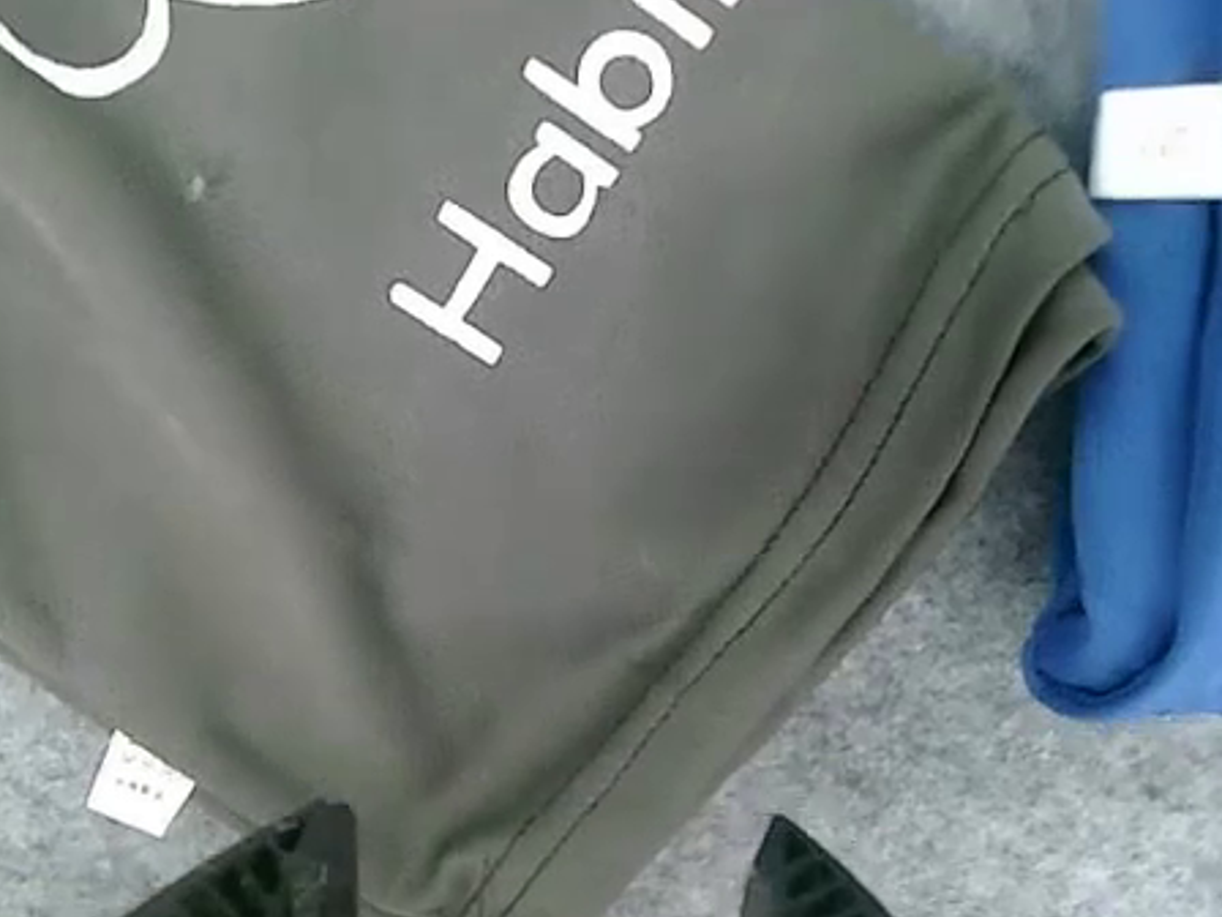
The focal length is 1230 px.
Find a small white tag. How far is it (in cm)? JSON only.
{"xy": [1163, 137], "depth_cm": 16.2}
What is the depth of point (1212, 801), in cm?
22.8
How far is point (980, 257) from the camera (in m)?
0.181
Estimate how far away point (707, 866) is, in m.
0.232
